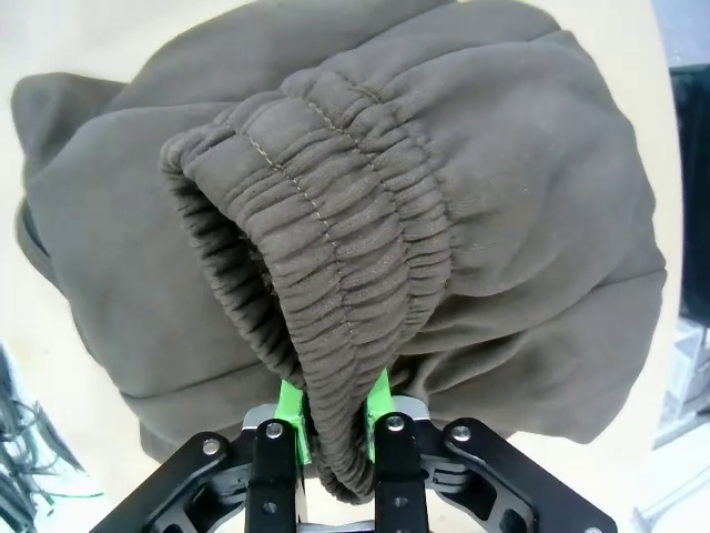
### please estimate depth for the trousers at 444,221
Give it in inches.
4.2 inches

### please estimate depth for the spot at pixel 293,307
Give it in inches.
3.9 inches

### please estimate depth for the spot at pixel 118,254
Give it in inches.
5.5 inches

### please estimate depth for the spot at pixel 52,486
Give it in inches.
19.3 inches

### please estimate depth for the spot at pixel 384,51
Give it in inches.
4.4 inches

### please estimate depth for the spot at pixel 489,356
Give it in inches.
5.7 inches

